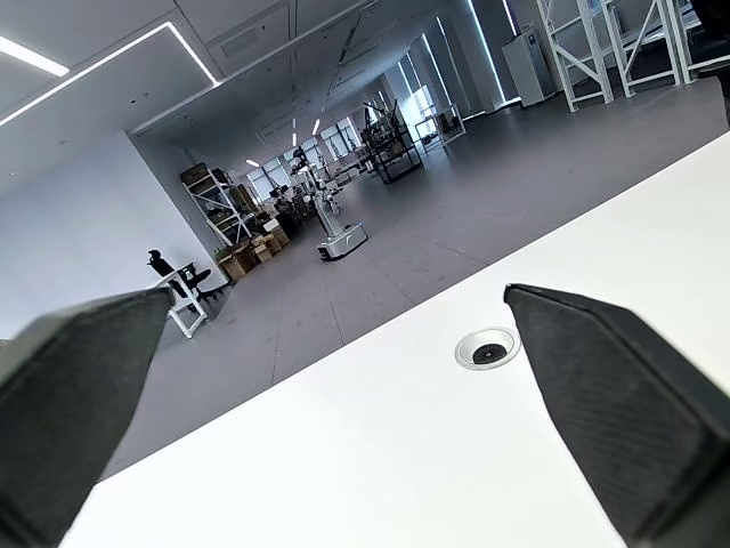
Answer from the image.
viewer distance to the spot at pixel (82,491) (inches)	2.4
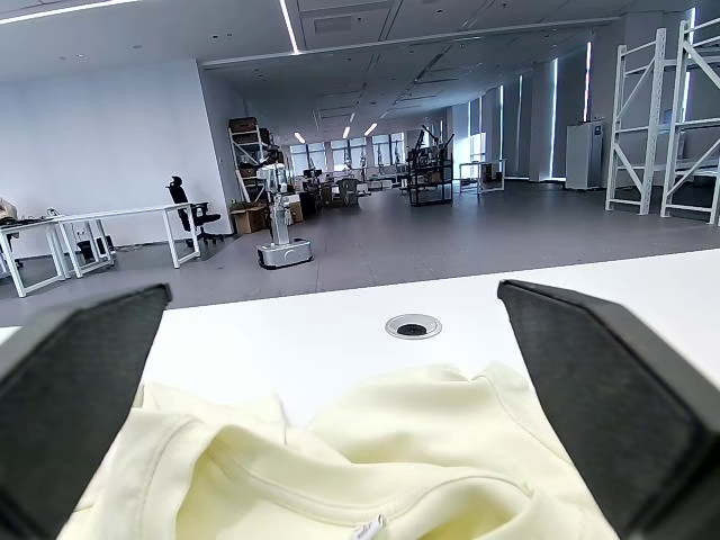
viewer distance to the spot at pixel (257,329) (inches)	16.2
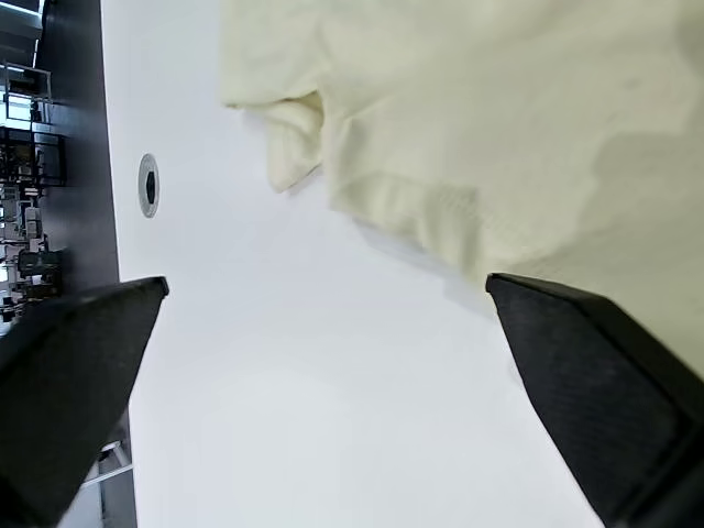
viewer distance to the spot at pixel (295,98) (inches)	7.2
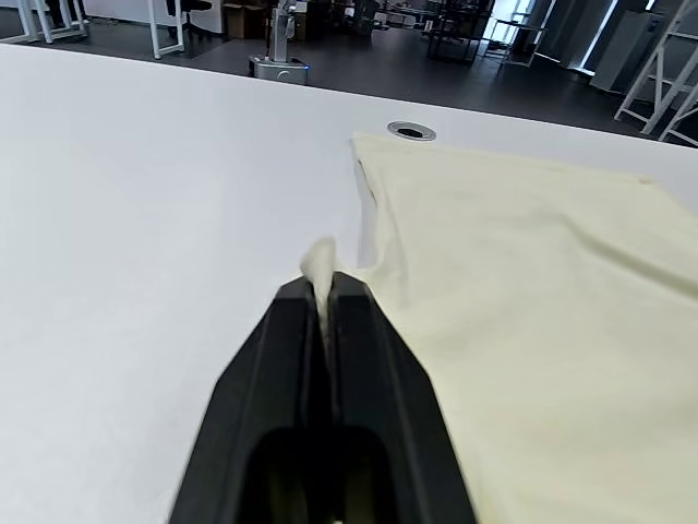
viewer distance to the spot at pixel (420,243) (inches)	8.4
